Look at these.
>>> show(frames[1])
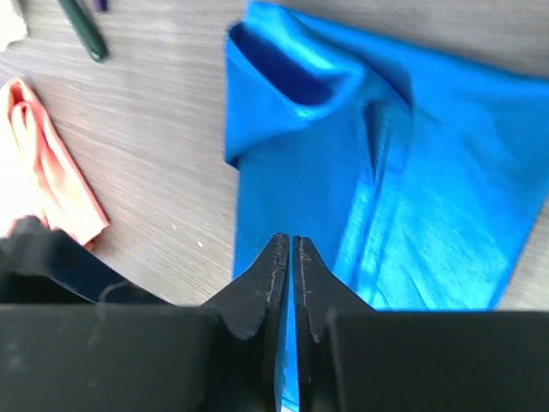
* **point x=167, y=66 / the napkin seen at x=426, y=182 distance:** 0.191 meters.
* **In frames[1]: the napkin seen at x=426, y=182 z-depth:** 0.176 meters.
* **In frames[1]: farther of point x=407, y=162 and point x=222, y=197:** Point x=222, y=197.
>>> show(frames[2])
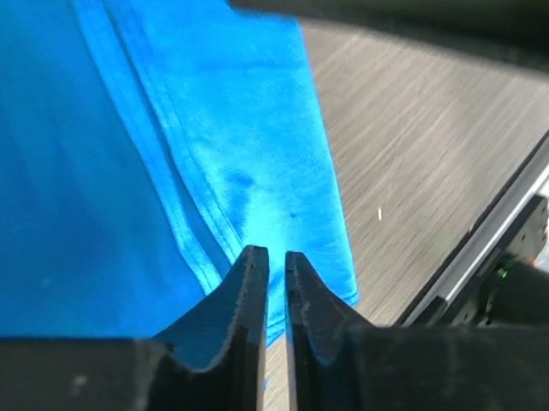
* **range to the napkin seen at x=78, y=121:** 0.153 meters.
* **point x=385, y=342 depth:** 0.033 meters.
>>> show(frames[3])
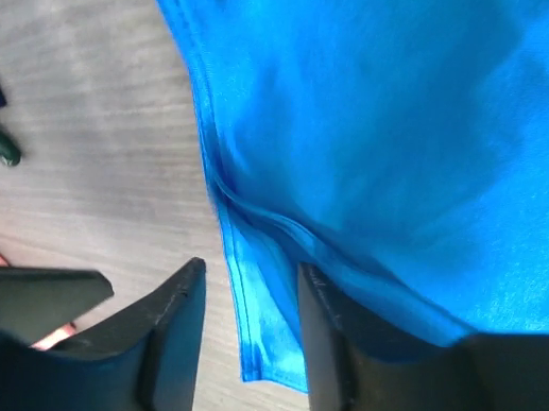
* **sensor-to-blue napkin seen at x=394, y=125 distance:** 0.127 meters.
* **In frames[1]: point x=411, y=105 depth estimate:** 0.167 meters.
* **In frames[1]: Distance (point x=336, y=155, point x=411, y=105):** 0.046 meters.
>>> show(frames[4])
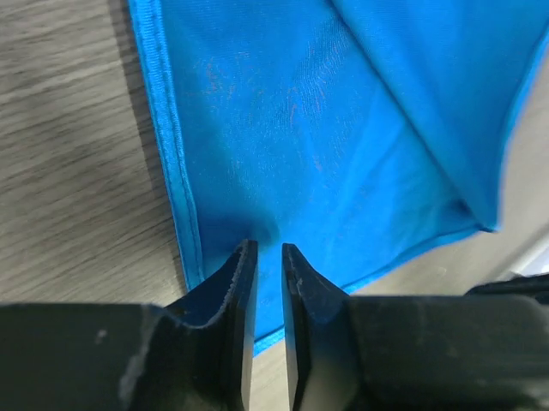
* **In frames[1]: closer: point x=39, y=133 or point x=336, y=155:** Point x=336, y=155.
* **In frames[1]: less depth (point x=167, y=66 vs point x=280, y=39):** Point x=280, y=39.
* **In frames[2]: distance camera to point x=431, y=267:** 0.354 meters.
